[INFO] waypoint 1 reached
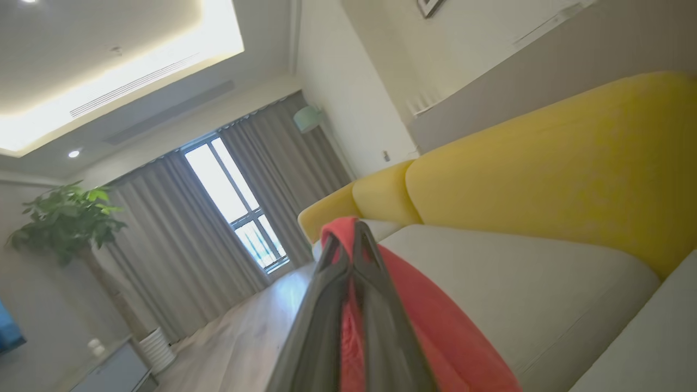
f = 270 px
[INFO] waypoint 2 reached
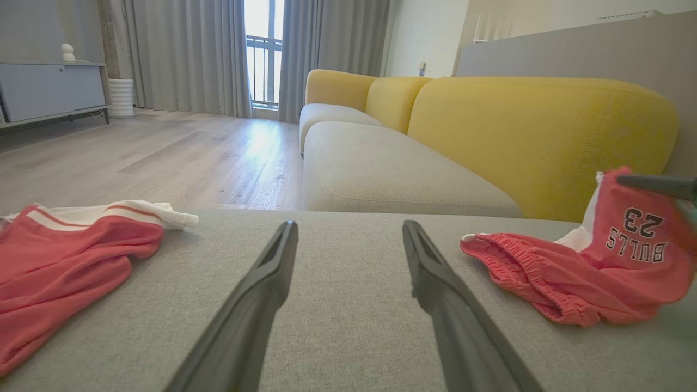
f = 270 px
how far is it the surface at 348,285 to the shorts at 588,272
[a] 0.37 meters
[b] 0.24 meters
b
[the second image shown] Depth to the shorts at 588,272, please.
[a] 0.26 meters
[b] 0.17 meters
a
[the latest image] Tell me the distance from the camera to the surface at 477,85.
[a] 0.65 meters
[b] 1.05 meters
b
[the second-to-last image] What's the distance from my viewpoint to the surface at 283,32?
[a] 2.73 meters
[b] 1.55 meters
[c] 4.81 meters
a
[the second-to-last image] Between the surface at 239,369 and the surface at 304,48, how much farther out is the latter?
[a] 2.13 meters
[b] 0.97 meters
b
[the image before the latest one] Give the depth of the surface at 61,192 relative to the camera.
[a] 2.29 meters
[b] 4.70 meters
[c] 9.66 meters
a
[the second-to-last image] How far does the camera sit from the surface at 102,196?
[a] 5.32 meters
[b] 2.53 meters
b
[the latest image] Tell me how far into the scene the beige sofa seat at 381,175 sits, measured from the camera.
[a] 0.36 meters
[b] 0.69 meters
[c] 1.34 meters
b
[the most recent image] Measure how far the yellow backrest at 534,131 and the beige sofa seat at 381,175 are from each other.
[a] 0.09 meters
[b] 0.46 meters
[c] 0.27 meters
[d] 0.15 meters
b
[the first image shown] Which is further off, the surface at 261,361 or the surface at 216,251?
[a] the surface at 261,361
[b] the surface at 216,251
b
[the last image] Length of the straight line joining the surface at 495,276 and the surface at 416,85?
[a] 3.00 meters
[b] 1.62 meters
b
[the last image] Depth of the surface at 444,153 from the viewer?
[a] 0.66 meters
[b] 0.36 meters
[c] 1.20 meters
c
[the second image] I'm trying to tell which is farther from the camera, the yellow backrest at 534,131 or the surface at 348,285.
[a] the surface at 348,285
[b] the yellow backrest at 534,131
b
